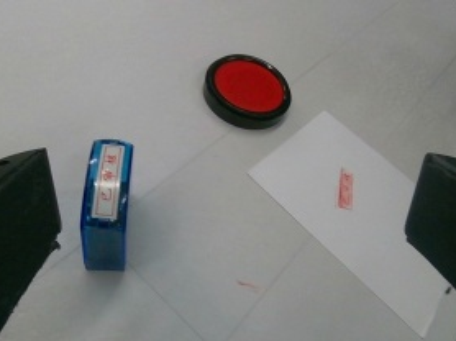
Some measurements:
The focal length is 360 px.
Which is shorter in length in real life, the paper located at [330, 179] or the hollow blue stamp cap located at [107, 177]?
the hollow blue stamp cap
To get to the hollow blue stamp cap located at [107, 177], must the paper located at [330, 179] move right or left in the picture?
left
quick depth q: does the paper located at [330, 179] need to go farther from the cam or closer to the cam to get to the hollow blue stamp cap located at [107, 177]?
closer
